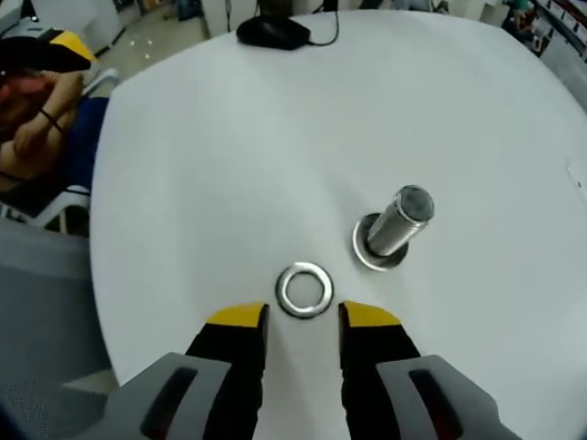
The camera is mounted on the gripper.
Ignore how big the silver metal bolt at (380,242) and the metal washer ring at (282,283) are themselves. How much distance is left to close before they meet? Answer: 2.1 centimetres
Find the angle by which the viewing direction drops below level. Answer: 68 degrees
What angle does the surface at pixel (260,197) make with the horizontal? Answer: 0 degrees
